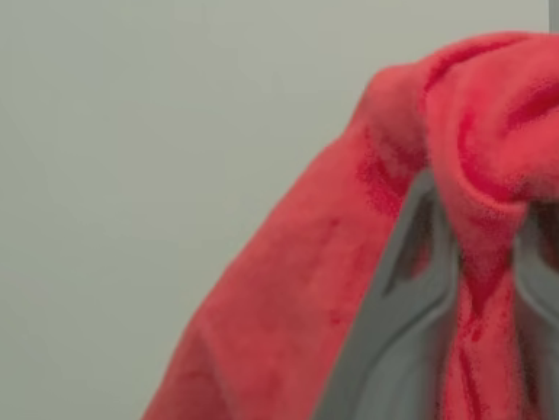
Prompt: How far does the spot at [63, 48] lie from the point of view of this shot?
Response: The spot at [63, 48] has a depth from the camera of 59.3 centimeters.

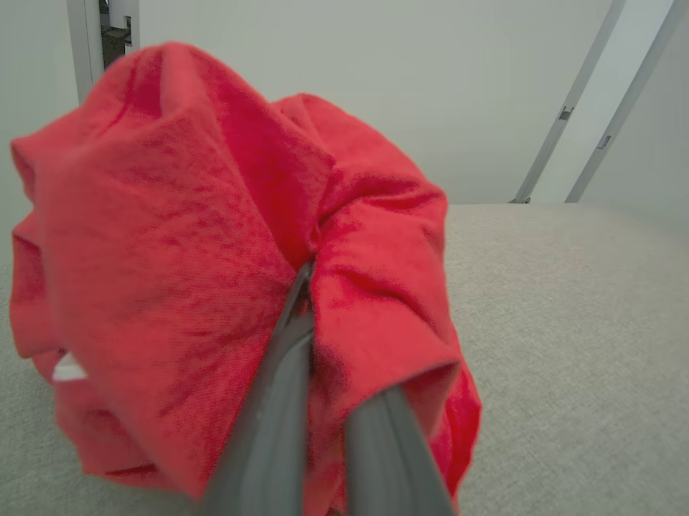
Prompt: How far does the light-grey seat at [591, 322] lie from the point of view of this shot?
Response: The light-grey seat at [591, 322] has a depth from the camera of 29.3 centimeters.

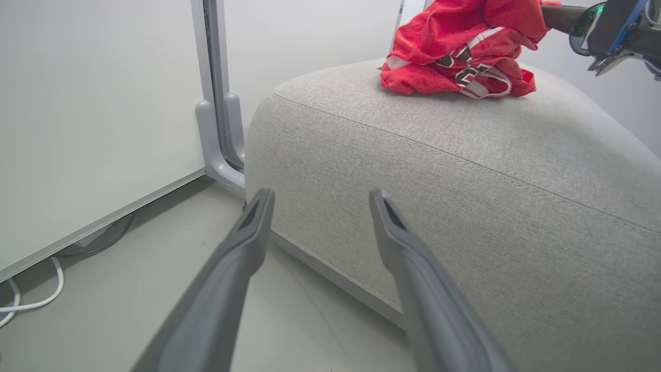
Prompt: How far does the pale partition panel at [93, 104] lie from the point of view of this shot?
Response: The pale partition panel at [93, 104] has a depth from the camera of 37.7 centimeters.

